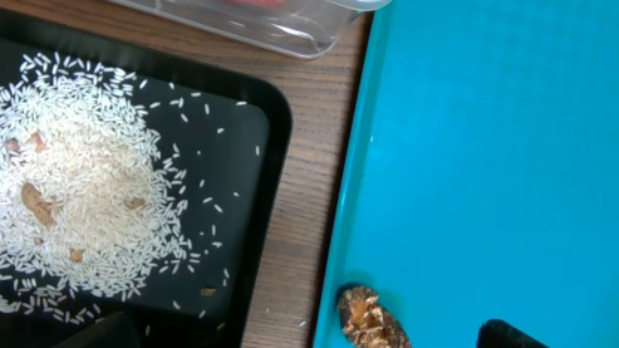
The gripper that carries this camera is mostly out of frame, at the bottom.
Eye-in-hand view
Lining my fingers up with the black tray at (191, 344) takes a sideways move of 8 centimeters left.
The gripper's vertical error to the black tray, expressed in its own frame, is 14 centimeters down.
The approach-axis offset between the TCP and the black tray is 13 centimeters.
